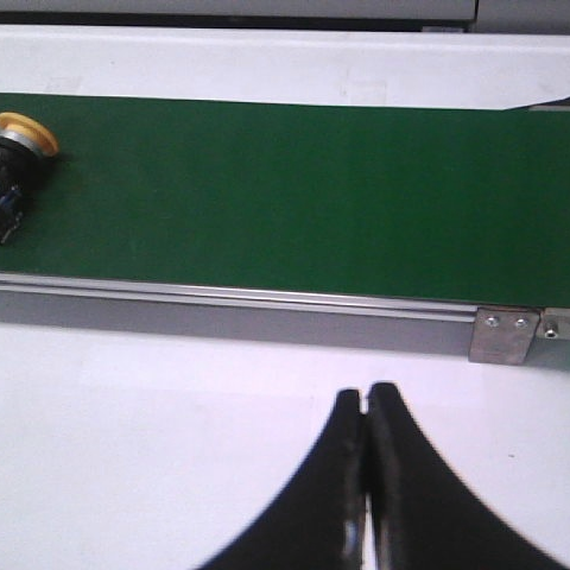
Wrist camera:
(1) In this picture, how far from the camera is the metal bracket at column 504, row 329? [millimeters]
Solution: Maybe 329 mm.
(2) I need to center on the metal bracket at column 504, row 329. Shift left or right?
Solution: For the metal bracket at column 504, row 329, it's right.
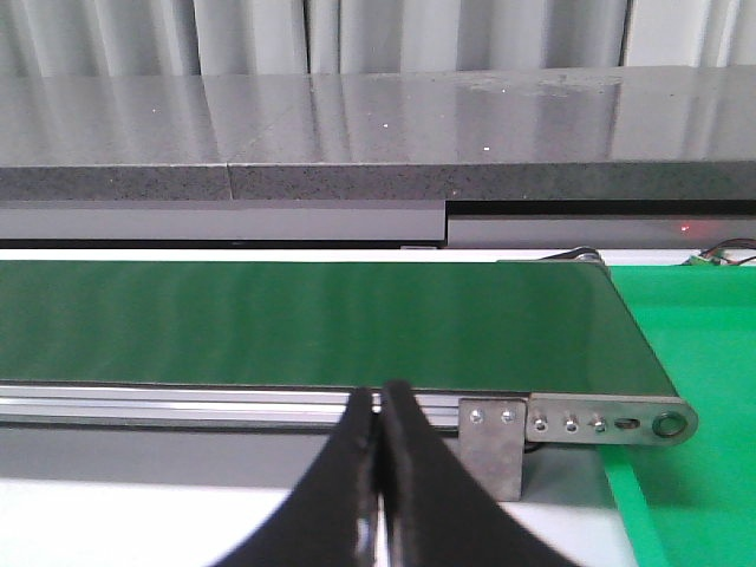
(3) In this picture, how far from the camera is the metal bracket? [millimeters]
Solution: Maybe 298 mm.
(4) I need to center on the metal bracket. Shift left or right?
Solution: For the metal bracket, it's right.
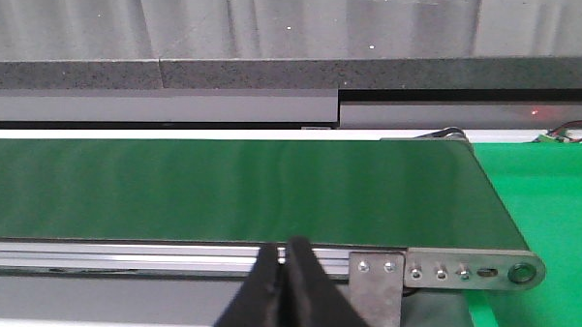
(5) In this picture, how far from the camera is the metal bracket? [millimeters]
Solution: Maybe 297 mm.
(6) I need to center on the metal bracket. Shift left or right?
Solution: For the metal bracket, it's right.
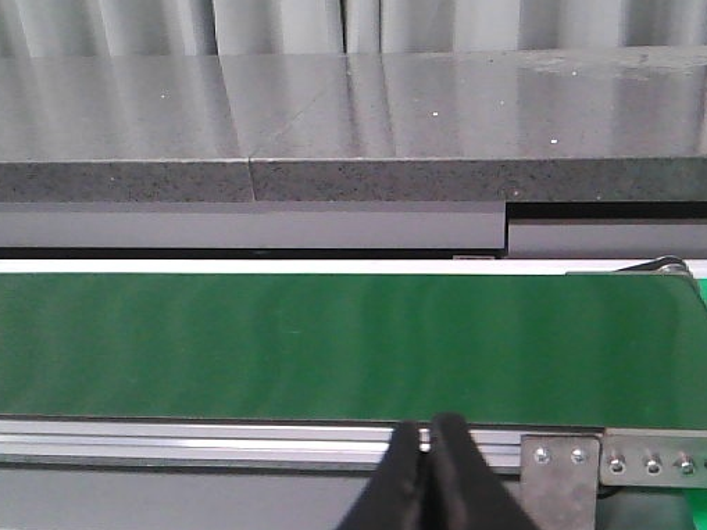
(7) In this picture, how far from the camera is the metal bracket? [millimeters]
Solution: Maybe 298 mm.
(8) I need to center on the metal bracket. Shift left or right?
Solution: For the metal bracket, it's right.
